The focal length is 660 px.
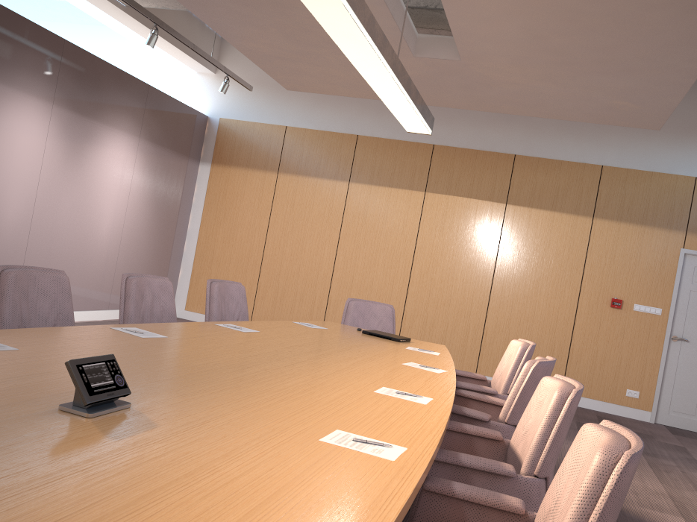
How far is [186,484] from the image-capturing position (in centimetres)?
142

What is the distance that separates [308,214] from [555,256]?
134 inches

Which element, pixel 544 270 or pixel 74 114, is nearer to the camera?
pixel 74 114

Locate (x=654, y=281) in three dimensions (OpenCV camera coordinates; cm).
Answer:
(374, 25, 809)

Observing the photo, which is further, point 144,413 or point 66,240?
point 66,240

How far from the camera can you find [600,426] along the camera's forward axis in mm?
1914

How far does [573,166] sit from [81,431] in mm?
7813

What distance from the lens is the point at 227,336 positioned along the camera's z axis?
367 centimetres

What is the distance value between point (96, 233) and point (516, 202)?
526cm

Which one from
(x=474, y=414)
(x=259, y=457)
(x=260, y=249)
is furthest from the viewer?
(x=260, y=249)

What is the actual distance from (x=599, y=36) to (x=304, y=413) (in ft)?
11.7

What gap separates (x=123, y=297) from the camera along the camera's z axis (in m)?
4.16

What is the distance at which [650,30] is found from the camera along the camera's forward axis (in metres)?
4.26

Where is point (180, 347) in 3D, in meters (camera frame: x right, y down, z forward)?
(-0.78, 0.40, 3.06)

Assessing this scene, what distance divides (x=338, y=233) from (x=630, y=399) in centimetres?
431

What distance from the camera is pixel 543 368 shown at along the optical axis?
11.4 ft

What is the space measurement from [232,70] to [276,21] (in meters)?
4.68

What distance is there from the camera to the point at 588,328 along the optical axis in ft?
27.1

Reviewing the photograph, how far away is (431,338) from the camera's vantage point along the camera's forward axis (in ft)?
28.9

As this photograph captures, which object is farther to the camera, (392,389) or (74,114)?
(74,114)

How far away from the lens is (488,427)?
11.3ft

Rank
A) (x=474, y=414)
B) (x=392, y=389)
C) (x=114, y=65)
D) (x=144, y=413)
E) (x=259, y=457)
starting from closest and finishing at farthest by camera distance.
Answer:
(x=259, y=457), (x=144, y=413), (x=392, y=389), (x=474, y=414), (x=114, y=65)

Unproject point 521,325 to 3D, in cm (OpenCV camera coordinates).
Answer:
(222, 83, 850)
